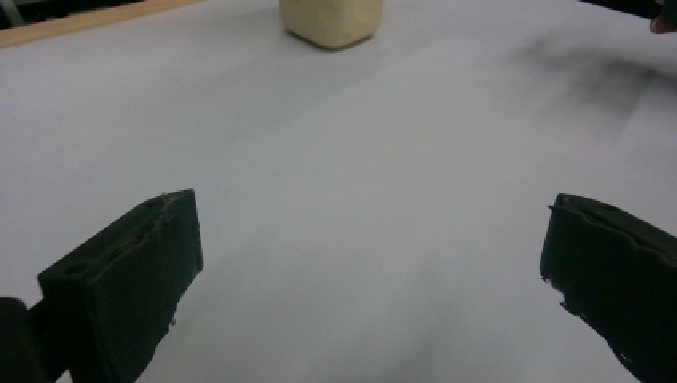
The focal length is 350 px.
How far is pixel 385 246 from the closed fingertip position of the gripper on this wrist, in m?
0.071

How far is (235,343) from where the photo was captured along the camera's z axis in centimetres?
14.1

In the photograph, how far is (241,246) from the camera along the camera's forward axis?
0.173 meters

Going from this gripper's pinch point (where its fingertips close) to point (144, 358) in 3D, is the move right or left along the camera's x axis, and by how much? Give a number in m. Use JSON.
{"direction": "left", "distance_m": 0.047}

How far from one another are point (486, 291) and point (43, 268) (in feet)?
0.673

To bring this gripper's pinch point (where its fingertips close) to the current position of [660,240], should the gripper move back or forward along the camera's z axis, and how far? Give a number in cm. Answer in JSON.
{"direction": "back", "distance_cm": 4.9}

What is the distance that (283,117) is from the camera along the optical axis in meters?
0.251

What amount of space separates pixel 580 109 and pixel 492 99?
7.6 cm

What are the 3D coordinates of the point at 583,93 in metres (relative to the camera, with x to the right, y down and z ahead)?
(0.222, -0.090, 0.312)

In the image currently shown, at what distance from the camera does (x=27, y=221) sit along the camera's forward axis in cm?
17.3

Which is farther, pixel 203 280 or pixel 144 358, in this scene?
pixel 203 280

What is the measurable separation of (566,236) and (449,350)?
0.087 meters

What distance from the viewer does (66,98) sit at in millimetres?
246

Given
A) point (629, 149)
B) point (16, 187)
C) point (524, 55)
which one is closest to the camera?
point (16, 187)

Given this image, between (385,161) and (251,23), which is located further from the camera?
(251,23)

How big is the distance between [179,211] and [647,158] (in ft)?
1.033

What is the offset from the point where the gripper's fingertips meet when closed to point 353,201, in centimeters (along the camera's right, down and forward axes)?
(-0.1, -0.2, 8.6)

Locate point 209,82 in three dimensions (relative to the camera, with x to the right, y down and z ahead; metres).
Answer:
(-0.103, -0.088, 0.276)

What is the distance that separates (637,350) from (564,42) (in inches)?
17.01

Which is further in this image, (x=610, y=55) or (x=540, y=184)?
(x=610, y=55)

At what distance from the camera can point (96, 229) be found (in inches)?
6.80

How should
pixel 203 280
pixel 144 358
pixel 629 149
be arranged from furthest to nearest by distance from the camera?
pixel 629 149, pixel 203 280, pixel 144 358

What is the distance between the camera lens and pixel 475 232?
0.191 m

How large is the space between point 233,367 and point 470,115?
0.776 feet

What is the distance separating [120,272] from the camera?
0.061m

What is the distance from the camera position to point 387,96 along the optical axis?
0.923 ft

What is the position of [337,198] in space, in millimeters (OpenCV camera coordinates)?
(0, 4, 200)
